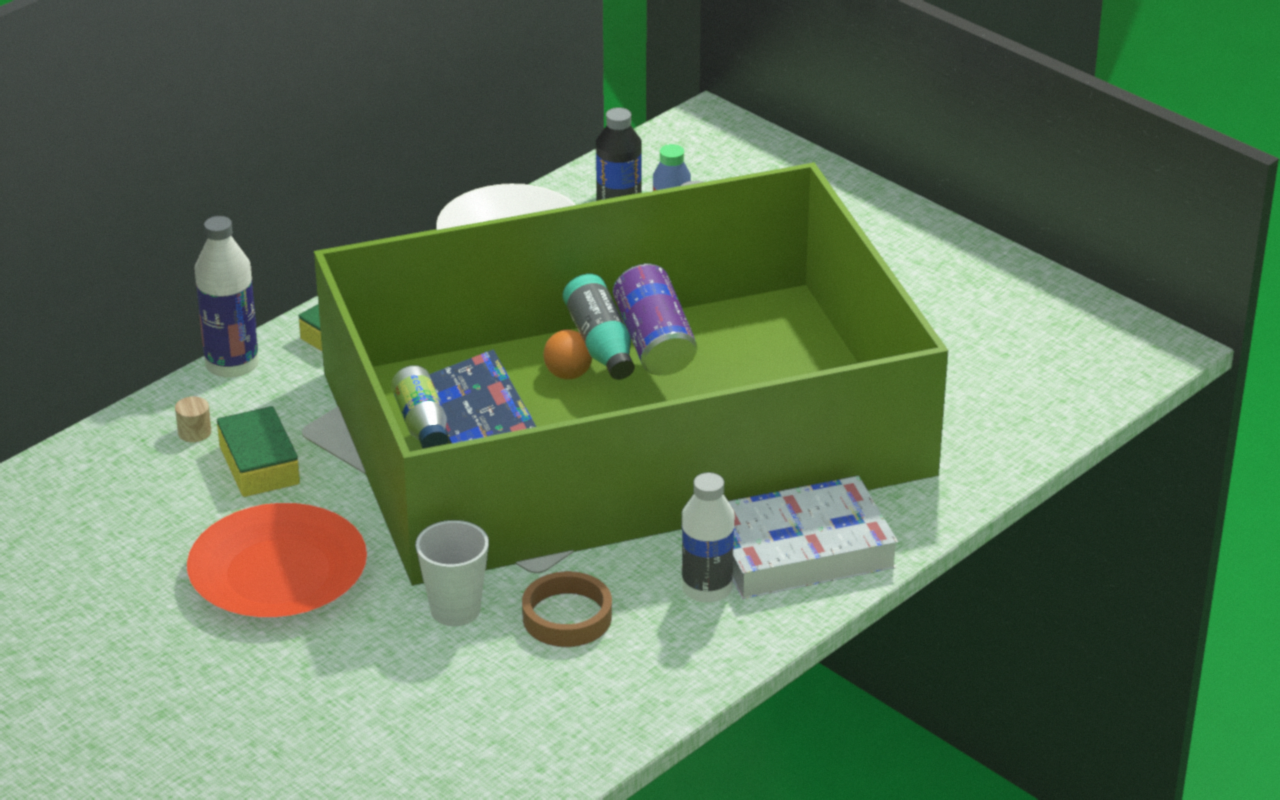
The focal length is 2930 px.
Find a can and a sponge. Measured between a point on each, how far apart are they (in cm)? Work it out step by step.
Can: at (655, 320), depth ≈ 328.0 cm
Sponge: at (258, 451), depth ≈ 320.6 cm
Difference across the image ≈ 45.8 cm
Depth difference = 328.0 - 320.6 = 7.4 cm
Total distance = √(difference across the image² + depth difference²) = √(45.8² + 7.4²) = 46.4 cm
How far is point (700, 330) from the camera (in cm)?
345.5
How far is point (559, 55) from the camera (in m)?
3.994
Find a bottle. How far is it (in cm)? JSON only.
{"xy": [420, 406], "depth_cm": 316.5}
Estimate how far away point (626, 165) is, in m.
3.619
